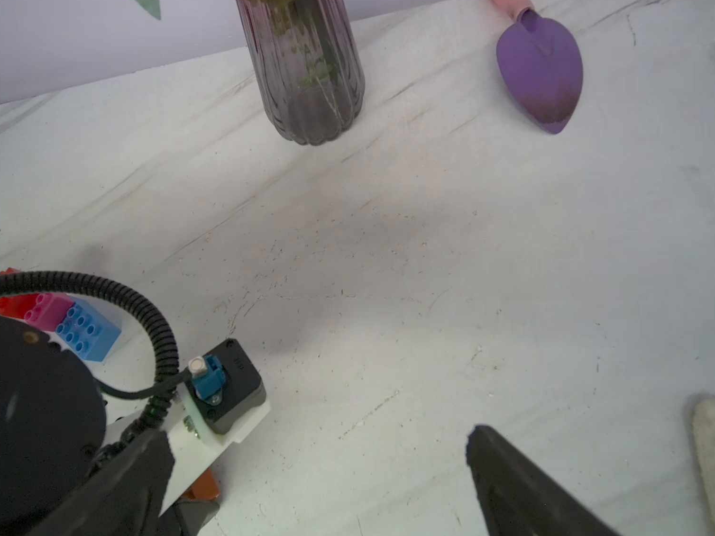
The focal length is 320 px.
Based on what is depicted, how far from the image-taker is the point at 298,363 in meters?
0.256

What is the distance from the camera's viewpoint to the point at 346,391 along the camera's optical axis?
0.808 feet

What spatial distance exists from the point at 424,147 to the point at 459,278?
0.123 meters

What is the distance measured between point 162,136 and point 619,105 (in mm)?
460

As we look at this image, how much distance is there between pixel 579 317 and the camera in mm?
250

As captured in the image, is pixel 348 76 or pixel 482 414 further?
pixel 348 76

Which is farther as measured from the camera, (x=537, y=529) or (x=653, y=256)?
(x=653, y=256)

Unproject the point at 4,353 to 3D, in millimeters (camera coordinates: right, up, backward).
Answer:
(-98, -22, -76)

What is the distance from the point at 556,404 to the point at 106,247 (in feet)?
1.391

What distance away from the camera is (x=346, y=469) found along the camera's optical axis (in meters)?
0.229

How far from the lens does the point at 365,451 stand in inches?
9.14

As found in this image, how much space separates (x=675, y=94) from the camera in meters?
0.299

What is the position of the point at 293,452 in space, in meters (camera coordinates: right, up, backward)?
(-0.049, -0.128, -0.235)

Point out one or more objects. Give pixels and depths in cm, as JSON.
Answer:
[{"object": "purple trowel", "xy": [539, 79], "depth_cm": 30.0}]

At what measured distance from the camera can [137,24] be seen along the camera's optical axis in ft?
1.207

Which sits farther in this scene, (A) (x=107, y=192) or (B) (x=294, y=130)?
(A) (x=107, y=192)

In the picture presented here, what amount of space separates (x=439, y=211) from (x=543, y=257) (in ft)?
0.274

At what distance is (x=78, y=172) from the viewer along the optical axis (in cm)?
35.6
